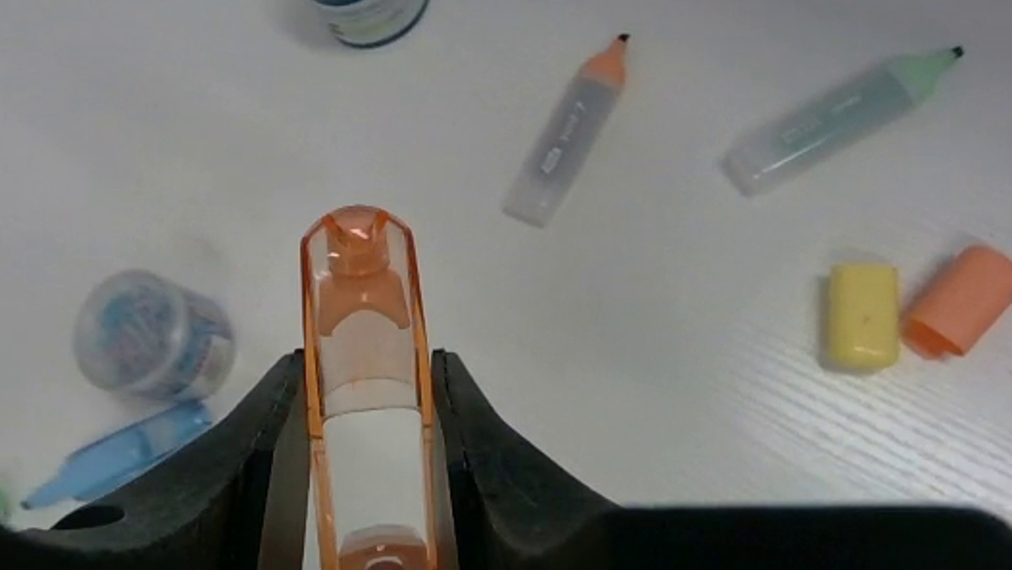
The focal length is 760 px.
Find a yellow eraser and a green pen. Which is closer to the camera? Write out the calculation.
Yellow eraser: pixel (864, 330), depth ≈ 28.9 cm
Green pen: pixel (778, 151), depth ≈ 32.7 cm
Compare the depths: 28.9 < 32.7
Answer: yellow eraser
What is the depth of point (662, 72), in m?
0.363
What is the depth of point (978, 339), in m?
0.279
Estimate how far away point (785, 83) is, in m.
0.342
